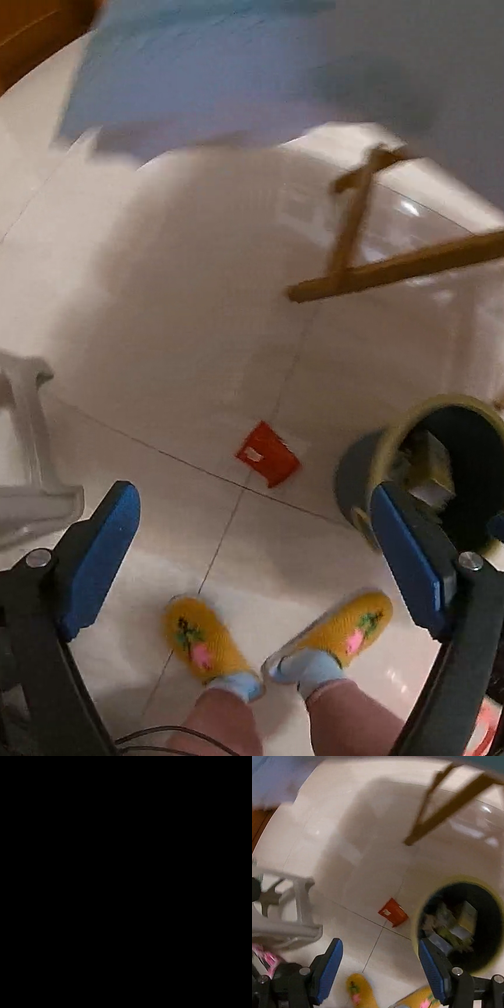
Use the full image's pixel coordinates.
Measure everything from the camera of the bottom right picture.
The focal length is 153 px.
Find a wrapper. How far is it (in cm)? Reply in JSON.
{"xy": [393, 912], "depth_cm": 58.3}
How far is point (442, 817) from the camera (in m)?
0.332
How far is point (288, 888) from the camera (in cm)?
80.2
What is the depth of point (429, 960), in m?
0.093
